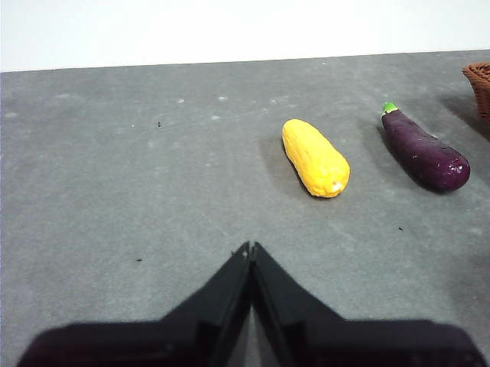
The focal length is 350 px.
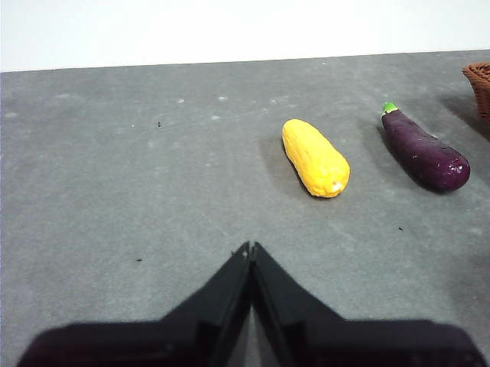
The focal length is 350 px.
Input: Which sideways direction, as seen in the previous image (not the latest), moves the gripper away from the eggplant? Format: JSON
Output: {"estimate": "left"}
